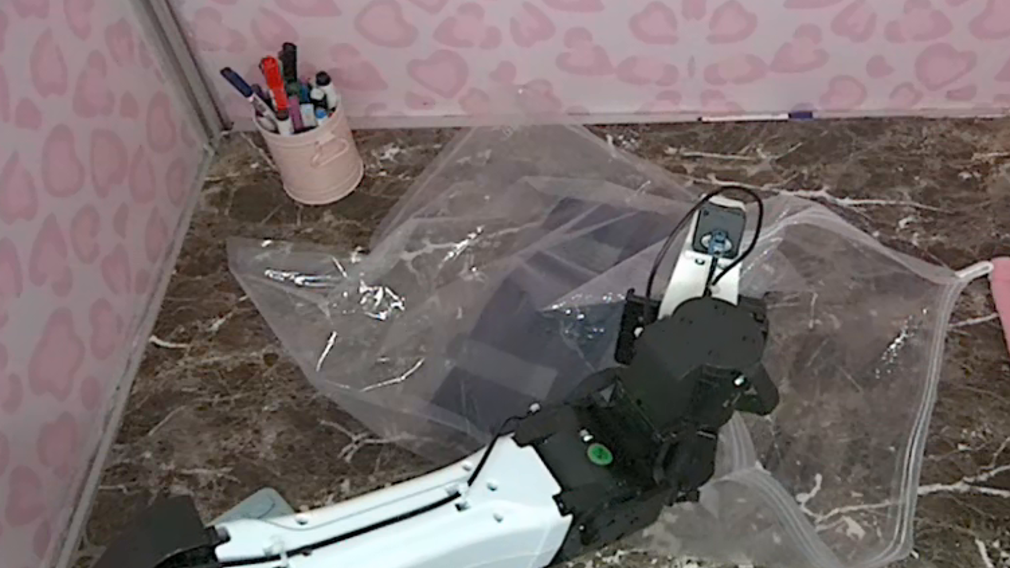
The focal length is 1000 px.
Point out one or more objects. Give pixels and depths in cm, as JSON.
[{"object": "pink pen holder cup", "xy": [325, 161], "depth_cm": 110.4}]
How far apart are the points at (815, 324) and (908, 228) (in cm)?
17.5
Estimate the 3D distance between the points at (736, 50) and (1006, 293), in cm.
41.4
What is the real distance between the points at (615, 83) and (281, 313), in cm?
48.7
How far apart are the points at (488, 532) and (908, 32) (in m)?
0.854
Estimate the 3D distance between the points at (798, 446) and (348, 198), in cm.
58.4
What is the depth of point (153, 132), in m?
1.155
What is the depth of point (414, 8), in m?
1.151
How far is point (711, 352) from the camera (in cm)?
57.2
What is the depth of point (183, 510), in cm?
46.3
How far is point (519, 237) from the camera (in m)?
1.132
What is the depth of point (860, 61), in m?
1.218
